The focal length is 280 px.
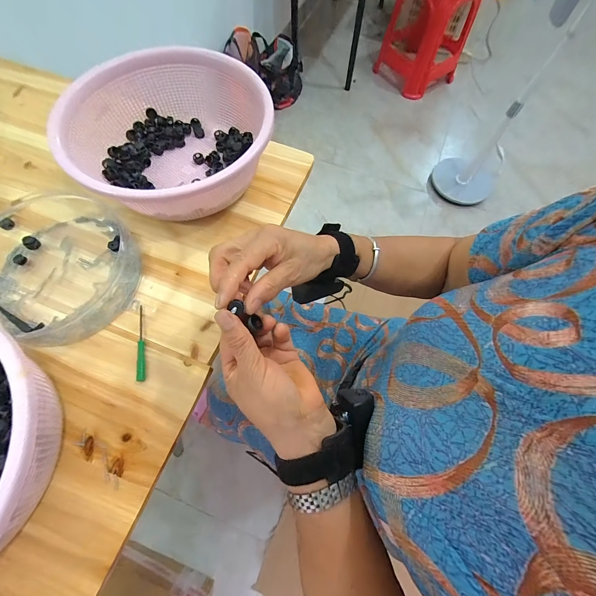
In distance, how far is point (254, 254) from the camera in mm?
248

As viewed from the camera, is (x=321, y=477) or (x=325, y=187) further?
(x=325, y=187)

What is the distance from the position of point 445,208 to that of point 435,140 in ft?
1.804

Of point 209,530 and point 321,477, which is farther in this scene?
point 209,530

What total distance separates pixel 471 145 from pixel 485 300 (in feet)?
6.164

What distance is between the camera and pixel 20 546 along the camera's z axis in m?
0.282

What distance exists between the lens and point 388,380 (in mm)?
281

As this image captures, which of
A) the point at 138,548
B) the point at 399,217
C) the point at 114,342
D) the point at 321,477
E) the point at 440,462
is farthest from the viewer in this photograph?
the point at 399,217

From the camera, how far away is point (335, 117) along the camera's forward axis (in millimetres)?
1679

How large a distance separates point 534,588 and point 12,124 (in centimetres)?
82.4

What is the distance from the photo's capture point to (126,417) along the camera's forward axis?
0.328 metres

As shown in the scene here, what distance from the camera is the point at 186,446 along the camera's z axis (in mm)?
998

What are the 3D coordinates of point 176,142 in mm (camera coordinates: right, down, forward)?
(-205, -262, 474)

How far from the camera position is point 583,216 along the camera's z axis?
20.7 centimetres

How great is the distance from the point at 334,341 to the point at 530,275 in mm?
400

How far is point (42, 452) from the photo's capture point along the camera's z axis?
265mm

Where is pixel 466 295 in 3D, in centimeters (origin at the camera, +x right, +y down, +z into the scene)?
(15.2, -0.2, 25.4)

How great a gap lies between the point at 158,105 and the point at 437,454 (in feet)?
1.964

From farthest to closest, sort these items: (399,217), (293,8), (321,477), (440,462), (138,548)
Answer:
(293,8) → (399,217) → (138,548) → (321,477) → (440,462)

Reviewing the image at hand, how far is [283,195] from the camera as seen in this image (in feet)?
1.492

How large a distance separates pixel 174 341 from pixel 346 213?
1.255 meters

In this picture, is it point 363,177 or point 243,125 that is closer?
point 243,125

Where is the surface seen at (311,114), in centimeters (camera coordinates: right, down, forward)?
(8.3, -110.6, 169.6)
